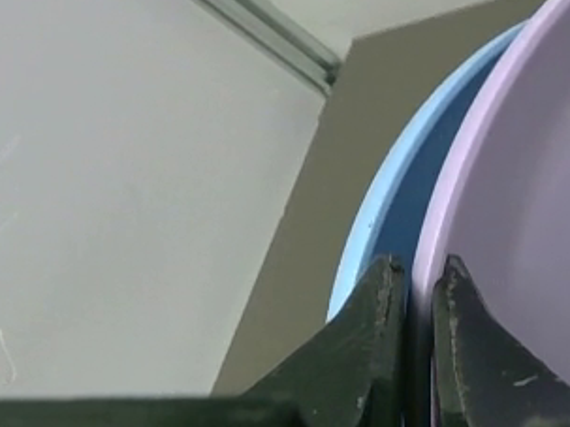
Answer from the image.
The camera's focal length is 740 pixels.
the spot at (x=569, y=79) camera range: 14.7 cm.
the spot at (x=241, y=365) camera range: 55.3 cm.
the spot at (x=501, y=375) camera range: 8.3 cm.
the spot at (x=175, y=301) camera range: 63.0 cm.
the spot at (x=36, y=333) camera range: 57.1 cm.
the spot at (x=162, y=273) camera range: 62.3 cm.
